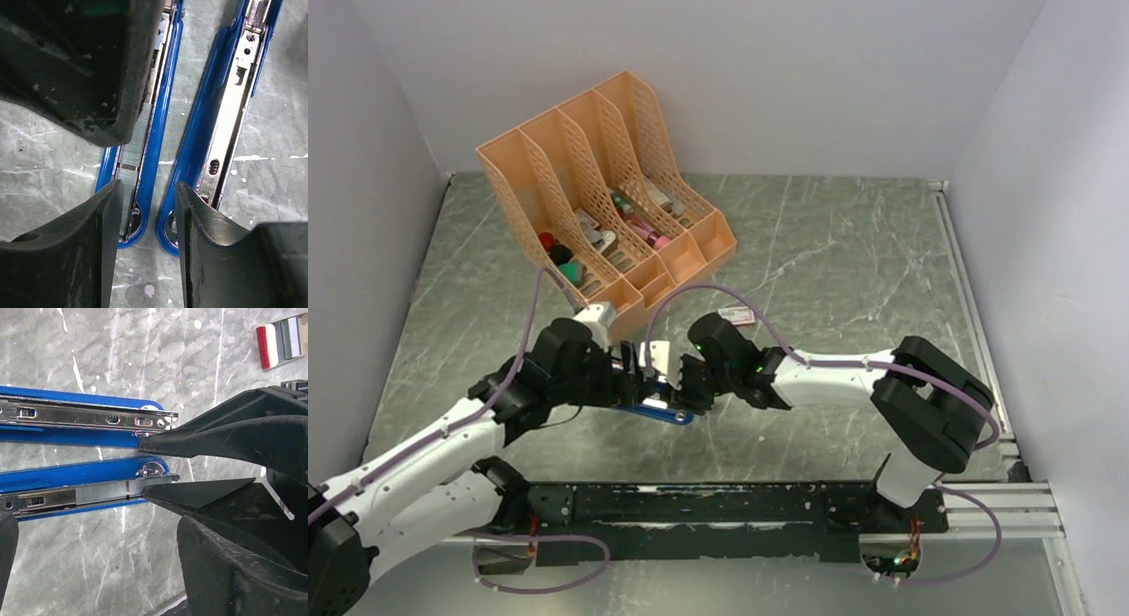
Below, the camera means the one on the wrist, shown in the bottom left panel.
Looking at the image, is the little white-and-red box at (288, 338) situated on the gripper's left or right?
right

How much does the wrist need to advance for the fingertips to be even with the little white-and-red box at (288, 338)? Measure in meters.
0.214

